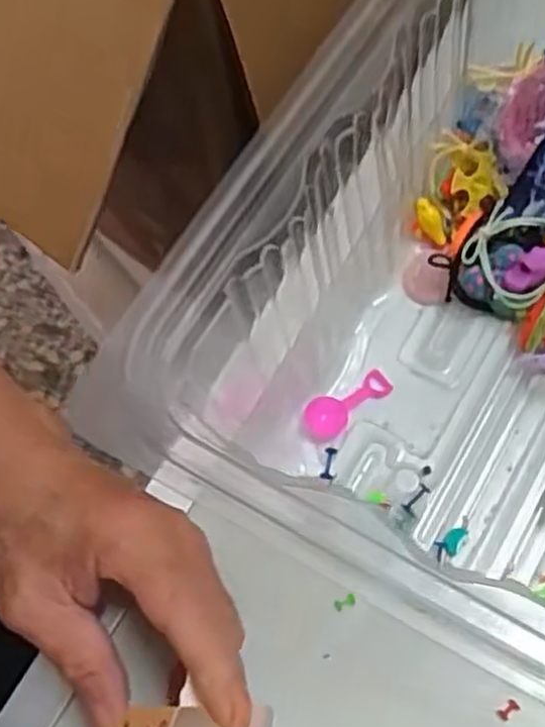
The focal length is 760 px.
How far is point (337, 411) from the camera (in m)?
0.38
